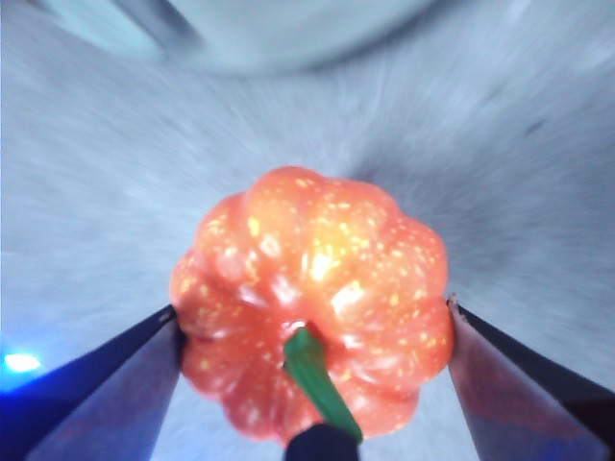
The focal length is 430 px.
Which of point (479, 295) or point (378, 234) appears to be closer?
point (378, 234)

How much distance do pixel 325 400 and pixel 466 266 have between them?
145 millimetres

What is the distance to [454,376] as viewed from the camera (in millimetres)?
108

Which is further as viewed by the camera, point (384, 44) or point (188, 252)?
point (384, 44)

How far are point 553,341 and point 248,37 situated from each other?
190mm

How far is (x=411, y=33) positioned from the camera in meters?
0.202

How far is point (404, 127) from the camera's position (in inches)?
8.12

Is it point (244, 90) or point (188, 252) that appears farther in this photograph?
point (244, 90)

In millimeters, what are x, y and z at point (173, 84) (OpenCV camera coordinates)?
(-71, -72, 217)

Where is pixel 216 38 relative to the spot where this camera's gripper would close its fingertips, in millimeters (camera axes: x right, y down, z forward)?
(-35, -94, 22)

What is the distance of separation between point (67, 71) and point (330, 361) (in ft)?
0.691

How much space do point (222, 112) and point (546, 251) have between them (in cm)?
16.9

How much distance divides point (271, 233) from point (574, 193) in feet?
0.544

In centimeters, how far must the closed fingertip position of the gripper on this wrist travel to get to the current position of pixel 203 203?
11.1

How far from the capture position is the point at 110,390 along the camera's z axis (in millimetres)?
71

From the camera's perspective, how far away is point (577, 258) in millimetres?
202

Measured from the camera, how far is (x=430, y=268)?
0.332ft

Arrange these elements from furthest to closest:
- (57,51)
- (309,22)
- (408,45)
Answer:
1. (57,51)
2. (408,45)
3. (309,22)

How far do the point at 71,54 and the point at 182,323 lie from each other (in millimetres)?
187

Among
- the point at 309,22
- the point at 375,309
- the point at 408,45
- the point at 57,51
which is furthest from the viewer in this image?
the point at 57,51

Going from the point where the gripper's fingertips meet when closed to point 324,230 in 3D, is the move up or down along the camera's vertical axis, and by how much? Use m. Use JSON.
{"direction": "up", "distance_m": 0.026}

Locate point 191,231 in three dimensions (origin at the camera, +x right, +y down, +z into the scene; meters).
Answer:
(-0.063, 0.001, 0.223)

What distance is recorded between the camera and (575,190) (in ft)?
0.655

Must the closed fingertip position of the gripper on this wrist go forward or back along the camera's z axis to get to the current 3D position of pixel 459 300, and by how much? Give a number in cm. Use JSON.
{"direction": "forward", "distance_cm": 7.6}

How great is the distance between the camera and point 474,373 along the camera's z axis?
0.095 m

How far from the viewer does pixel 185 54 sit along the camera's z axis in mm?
166

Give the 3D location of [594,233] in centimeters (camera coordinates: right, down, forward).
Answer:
(12.8, 0.2, 20.0)
